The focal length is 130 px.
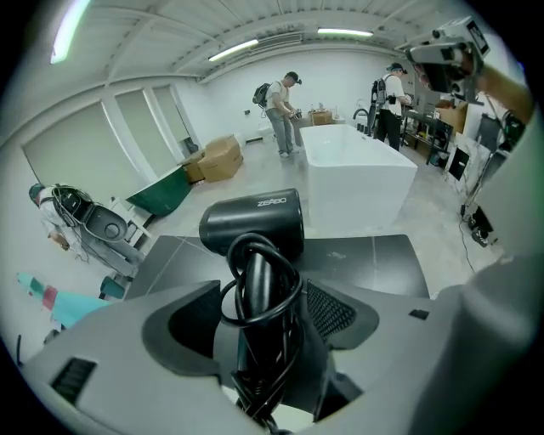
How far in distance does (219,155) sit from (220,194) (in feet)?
2.51

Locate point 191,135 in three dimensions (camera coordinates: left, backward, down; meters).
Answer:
(2.411, -3.162, -2.533)

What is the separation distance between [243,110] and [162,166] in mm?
3393

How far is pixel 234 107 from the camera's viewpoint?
3.67m

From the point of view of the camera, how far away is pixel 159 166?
2300 mm

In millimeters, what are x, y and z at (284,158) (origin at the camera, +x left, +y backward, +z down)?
(-310, -2682, -1323)

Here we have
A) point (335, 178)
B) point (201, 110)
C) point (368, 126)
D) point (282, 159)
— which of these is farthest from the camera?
point (201, 110)

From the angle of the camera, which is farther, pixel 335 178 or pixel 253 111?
pixel 253 111

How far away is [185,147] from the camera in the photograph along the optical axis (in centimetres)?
311.8

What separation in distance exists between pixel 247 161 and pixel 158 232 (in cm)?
249.0

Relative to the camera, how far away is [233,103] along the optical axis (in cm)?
355.6

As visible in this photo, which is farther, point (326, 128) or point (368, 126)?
point (326, 128)

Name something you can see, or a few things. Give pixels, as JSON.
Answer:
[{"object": "black sink counter", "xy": [365, 260]}]

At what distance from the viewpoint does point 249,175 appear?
94.45 inches

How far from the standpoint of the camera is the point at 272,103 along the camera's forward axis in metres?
1.86

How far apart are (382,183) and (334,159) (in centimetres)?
125.0

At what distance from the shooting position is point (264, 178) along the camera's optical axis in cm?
217.8

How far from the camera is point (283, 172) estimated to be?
2.20m
